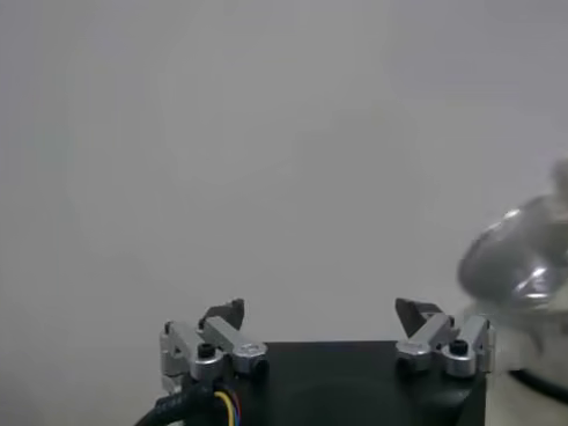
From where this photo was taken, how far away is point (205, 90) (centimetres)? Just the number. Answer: 61.2
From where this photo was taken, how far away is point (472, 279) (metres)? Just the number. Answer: 0.339
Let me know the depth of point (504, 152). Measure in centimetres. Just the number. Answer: 59.7
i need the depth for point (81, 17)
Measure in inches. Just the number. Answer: 24.3
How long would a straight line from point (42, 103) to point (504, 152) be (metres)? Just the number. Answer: 0.748
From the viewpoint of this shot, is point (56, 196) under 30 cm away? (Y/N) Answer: N.
